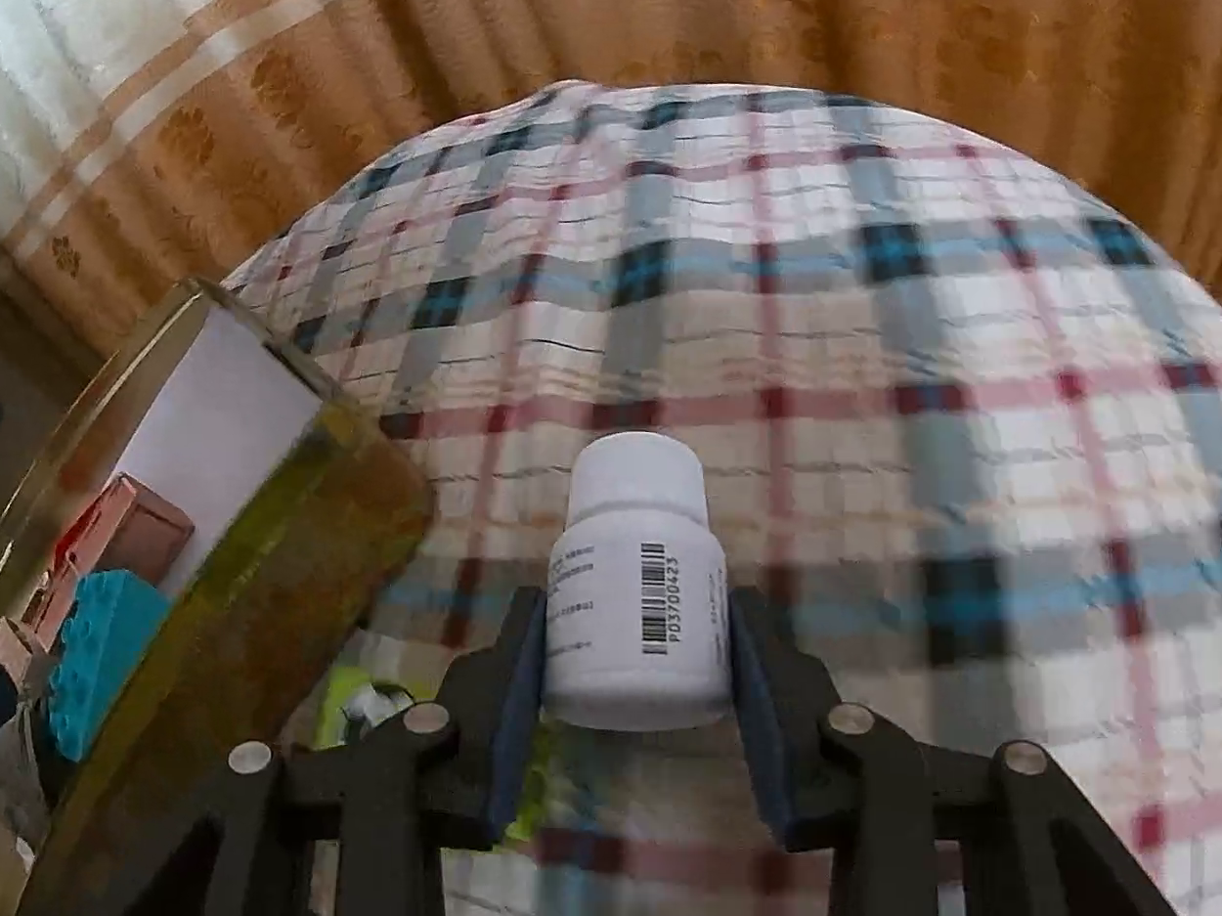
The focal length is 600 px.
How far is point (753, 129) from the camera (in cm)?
21.5
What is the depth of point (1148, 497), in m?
0.102
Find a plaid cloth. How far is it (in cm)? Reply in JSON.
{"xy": [1019, 478], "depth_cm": 11.9}
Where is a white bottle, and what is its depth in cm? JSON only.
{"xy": [638, 593], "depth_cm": 10.2}
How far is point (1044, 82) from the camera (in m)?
0.372
